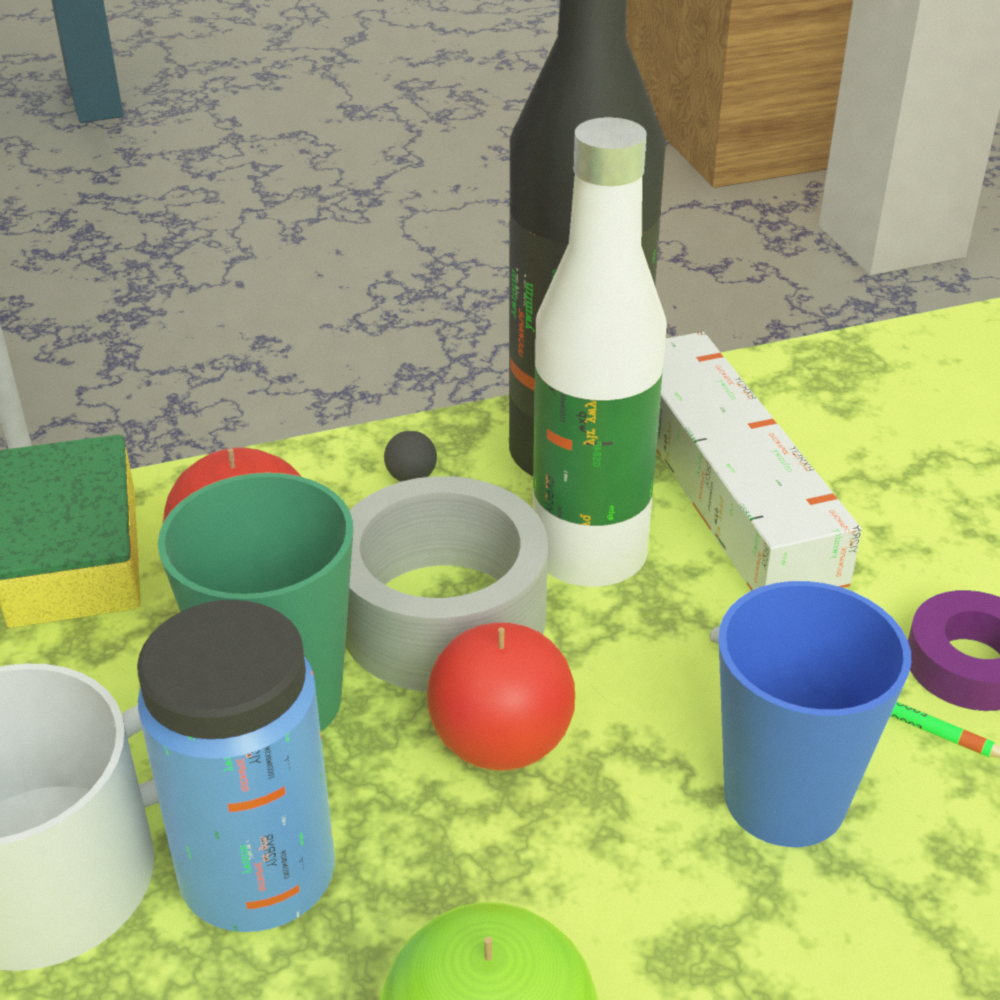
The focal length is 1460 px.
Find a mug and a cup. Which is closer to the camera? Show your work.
Mug: pixel (82, 848), depth: about 54.3 cm
Cup: pixel (806, 665), depth: about 62.0 cm
Compare the depths: 54.3 < 62.0
Closer: mug
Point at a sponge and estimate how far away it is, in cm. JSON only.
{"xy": [67, 531], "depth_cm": 71.2}
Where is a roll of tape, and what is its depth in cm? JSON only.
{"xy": [437, 538], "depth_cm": 73.7}
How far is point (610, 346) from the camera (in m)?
0.648
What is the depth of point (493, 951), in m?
0.491
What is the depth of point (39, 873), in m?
0.535
